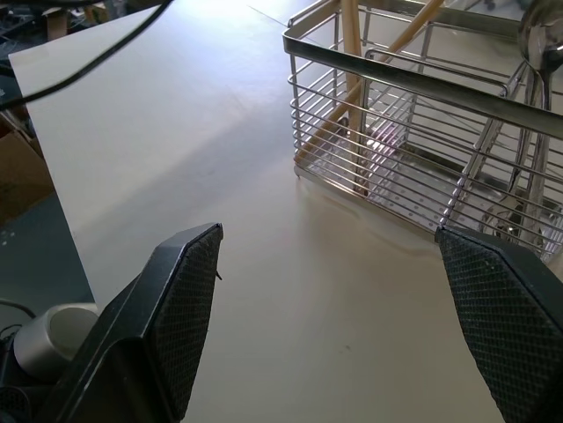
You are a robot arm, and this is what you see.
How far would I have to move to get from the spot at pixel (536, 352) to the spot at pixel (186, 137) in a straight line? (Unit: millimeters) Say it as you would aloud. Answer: three hundred eighty-six millimetres
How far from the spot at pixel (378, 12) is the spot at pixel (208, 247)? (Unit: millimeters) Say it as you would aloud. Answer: two hundred forty-nine millimetres
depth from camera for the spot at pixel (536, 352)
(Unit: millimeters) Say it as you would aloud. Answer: sixty millimetres
